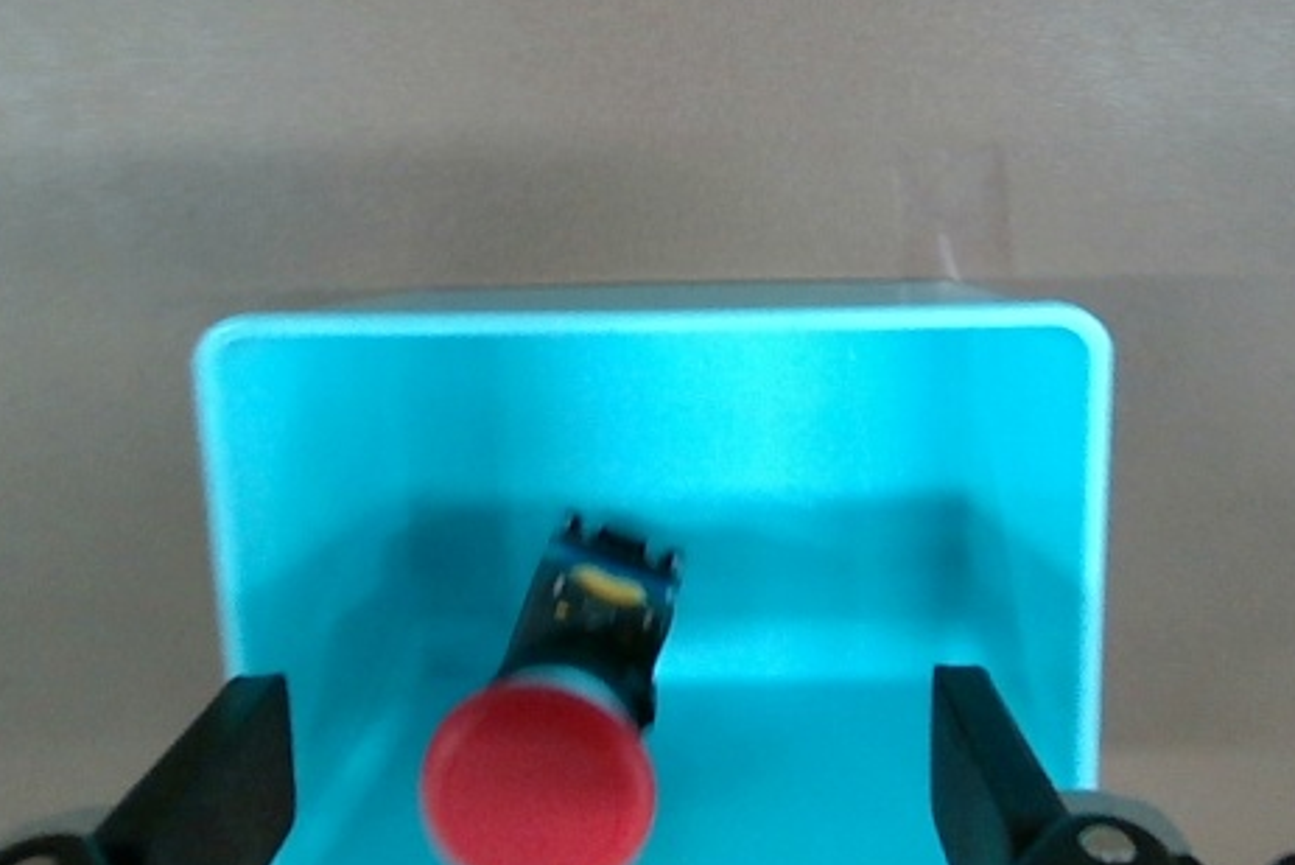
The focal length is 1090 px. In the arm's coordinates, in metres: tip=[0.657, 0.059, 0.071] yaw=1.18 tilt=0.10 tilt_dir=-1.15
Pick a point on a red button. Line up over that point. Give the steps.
Red button: at (546, 768)
Where the gripper would land: (667, 494)
Gap right in the image ≈ -0.015 m
Gap up in the image ≈ -0.021 m
Image right, in the arm's axes = (cos(yaw), sin(yaw)) = (cos(1.18), sin(1.18)) = (0.381, 0.925)
Image up, in the arm's axes = (-sin(yaw), cos(yaw)) = (-0.925, 0.381)
Move = gap right × image right + gap up × image up = -0.015 × (0.381, 0.925) + (-0.021) × (-0.925, 0.381) = (0.014, -0.022) m
New position = tip + move = (0.657, 0.059) + (0.014, -0.022) = (0.671, 0.037) m
Length of the move = √(0.014² + (-0.022)²) = 0.026 m
Lined up to begin with (within 0.02 m)? 0.026 ≥ 0.02, so no
